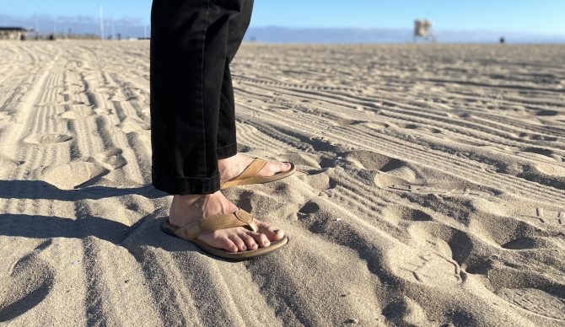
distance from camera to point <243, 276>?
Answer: 4.6 ft
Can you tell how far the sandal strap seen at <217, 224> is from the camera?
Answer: 4.9 ft
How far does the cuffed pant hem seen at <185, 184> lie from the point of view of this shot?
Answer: 4.7 ft
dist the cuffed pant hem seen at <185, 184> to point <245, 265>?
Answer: 0.7 ft
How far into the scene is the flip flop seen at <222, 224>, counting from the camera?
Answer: 4.9 ft
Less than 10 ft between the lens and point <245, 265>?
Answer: yes
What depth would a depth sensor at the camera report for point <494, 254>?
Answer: 4.8 ft
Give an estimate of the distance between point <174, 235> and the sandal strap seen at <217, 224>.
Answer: 0.3 ft
